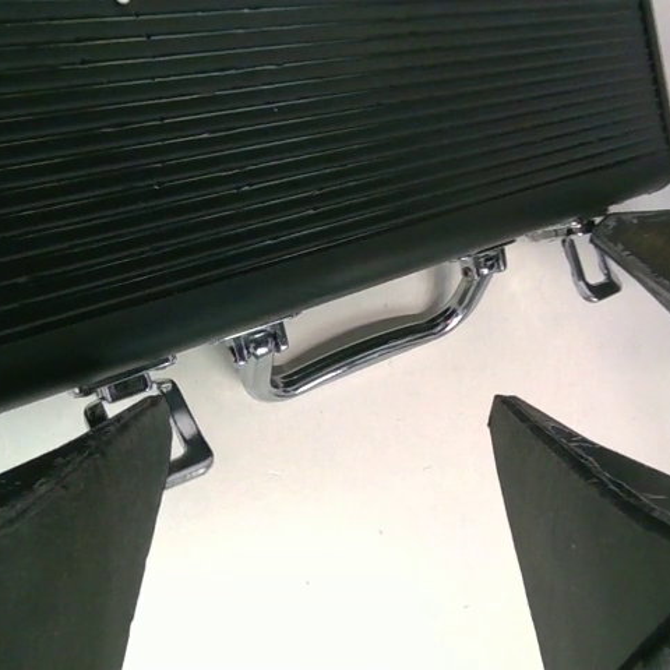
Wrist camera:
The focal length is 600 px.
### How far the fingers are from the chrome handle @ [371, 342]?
10.2 cm

